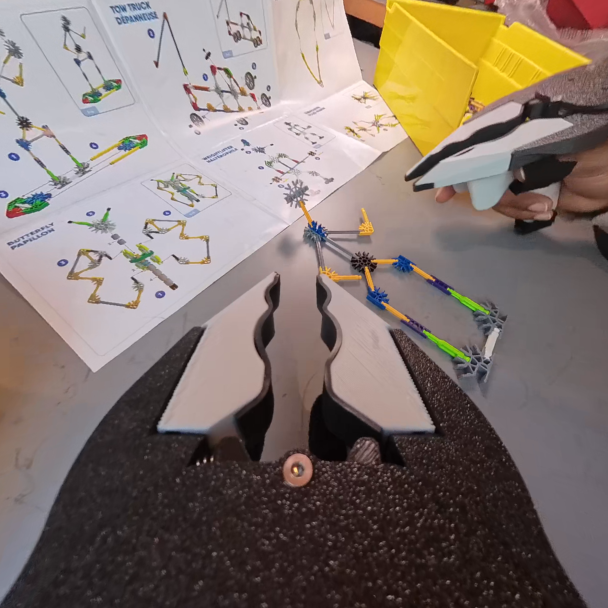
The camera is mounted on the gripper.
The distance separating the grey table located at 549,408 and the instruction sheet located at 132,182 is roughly 39.2 cm.
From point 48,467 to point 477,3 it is 128.2 cm.
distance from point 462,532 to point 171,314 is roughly 18.9 cm
